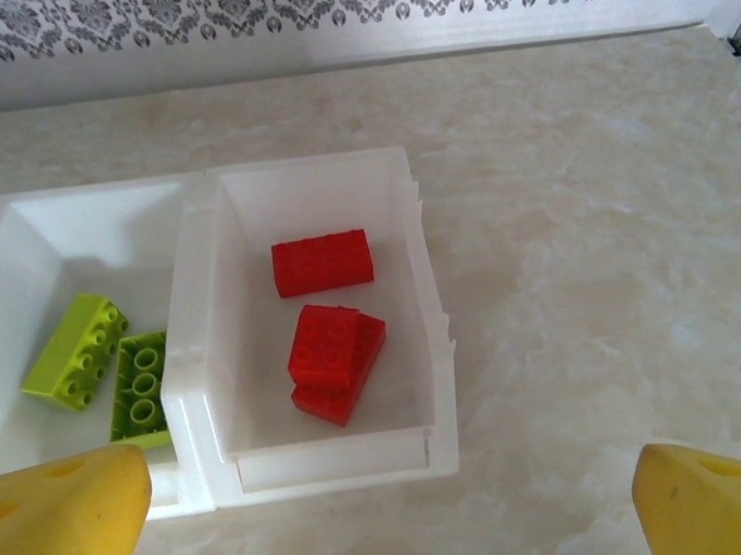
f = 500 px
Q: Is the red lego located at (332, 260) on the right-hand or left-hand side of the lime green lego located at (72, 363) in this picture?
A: right
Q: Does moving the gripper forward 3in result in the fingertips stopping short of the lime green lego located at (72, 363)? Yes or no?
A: yes
